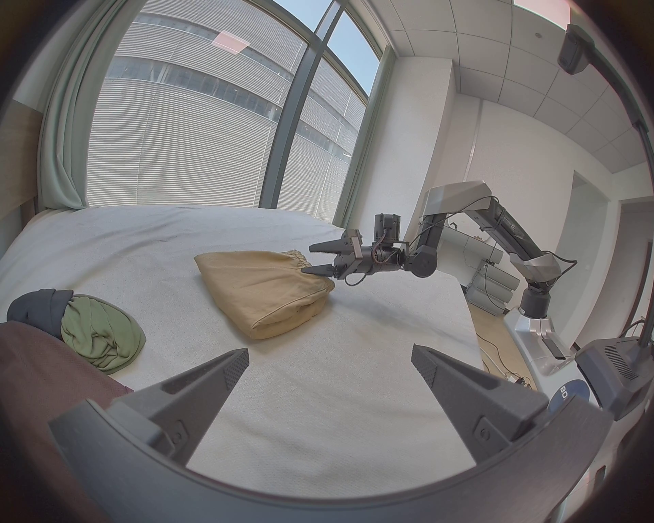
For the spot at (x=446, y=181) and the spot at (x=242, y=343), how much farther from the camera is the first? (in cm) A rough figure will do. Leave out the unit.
182

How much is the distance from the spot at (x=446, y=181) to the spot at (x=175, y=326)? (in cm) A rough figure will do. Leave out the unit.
293

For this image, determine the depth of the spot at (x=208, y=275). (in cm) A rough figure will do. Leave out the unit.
29

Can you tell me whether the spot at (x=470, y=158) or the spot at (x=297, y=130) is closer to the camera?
spot at (x=297, y=130)

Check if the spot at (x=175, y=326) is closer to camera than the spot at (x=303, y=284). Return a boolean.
true

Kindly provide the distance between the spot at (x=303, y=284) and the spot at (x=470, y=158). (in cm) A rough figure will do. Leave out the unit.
296

